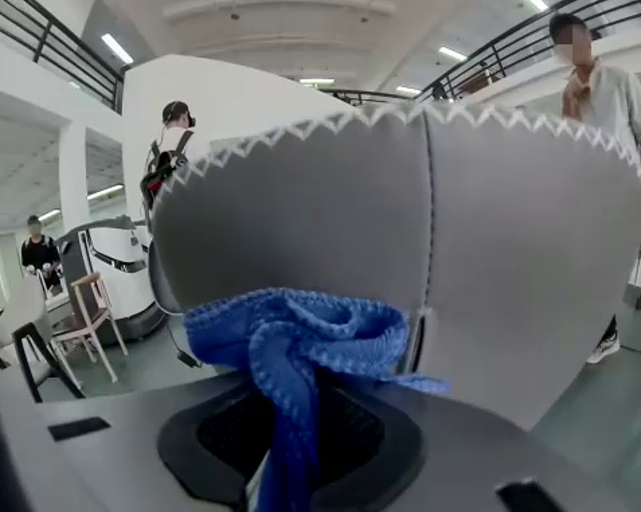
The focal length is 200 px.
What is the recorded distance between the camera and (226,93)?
2138 mm

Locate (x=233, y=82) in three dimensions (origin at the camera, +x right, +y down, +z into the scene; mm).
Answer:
(-1120, -2372, 2141)

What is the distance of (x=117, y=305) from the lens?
1.142 meters

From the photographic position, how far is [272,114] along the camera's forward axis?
2.327 m

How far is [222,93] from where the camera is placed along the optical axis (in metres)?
2.126

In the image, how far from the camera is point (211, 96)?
2097 mm

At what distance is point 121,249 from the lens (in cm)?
121.6

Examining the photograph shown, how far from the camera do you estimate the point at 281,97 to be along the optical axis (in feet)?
7.637

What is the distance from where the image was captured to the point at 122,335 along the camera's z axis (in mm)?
1150

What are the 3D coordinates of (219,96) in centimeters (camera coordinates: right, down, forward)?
(-127.9, -214.8, 212.2)

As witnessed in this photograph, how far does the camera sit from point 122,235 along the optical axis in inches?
48.80
